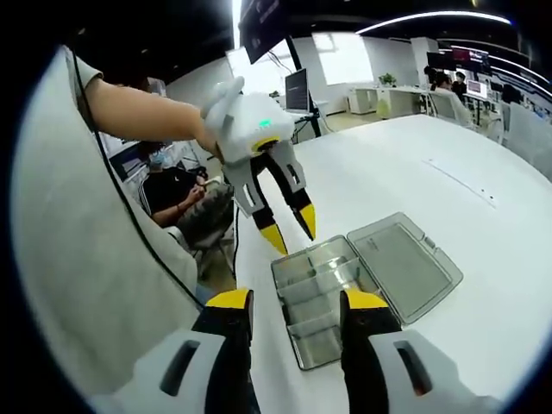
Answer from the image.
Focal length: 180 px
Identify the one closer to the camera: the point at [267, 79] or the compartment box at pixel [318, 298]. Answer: the compartment box at pixel [318, 298]
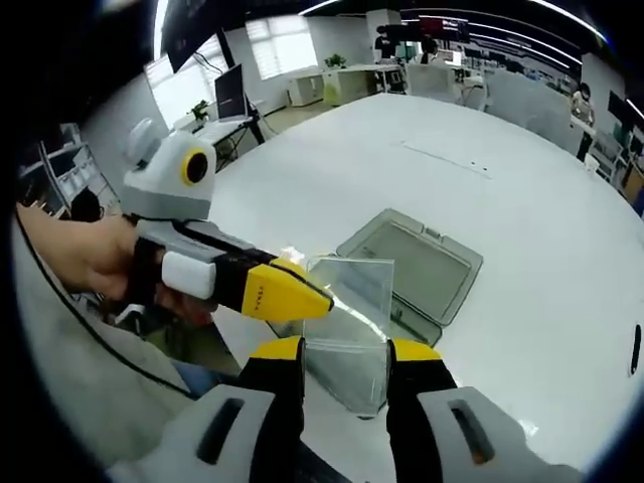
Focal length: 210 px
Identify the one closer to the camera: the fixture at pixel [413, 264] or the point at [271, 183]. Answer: the fixture at pixel [413, 264]
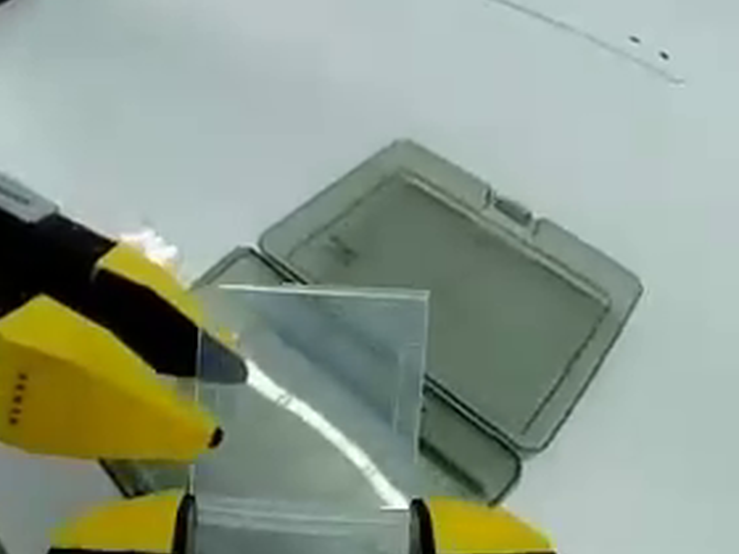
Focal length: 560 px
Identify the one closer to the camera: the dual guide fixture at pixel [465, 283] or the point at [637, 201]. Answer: the dual guide fixture at pixel [465, 283]
